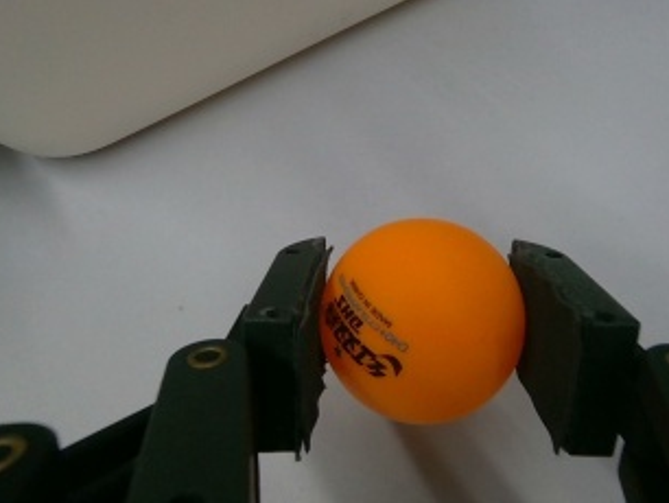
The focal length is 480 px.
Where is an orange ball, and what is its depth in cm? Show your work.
Position in the image: (425, 311)
Edge pixels: (350, 248), (494, 392)
Size in the image = sqrt((494 - 350)**2 + (392 - 248)**2) = 204 px
Actual size ~ 3.2 cm
Depth = focal length * actual size / size in the image = 480 * 3.2 / 204 = 7.5 cm
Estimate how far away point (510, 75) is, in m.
0.19
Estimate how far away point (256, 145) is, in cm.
17.7
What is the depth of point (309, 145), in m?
0.18
